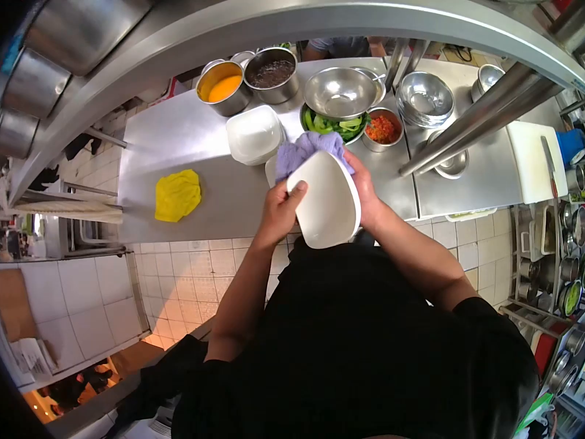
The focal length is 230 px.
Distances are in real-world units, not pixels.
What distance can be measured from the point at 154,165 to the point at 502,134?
1.33m

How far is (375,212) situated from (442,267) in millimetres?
164

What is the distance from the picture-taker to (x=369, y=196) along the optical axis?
0.38m

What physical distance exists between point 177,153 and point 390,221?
2.433 feet

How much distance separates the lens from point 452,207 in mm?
602

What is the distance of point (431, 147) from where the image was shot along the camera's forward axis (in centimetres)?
38.6

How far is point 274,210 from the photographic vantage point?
0.42 metres

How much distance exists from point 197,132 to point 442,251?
32.58 inches

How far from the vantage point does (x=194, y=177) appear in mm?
713

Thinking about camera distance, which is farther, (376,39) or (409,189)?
(376,39)

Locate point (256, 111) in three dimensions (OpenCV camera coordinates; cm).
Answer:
(-10.5, -29.8, 57.7)

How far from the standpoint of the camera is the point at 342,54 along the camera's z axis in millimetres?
991

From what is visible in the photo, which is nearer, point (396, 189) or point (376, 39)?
point (396, 189)

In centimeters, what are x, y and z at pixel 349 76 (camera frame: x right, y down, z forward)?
(12.8, -33.2, 43.8)

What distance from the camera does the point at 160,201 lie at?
0.72 meters

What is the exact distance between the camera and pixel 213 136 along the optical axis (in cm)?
74.0

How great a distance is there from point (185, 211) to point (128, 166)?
1.280 feet

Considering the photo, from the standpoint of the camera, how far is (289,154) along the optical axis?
1.374ft

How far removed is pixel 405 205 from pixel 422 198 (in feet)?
0.20

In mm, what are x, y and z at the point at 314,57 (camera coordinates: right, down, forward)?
(87, -784, 886)
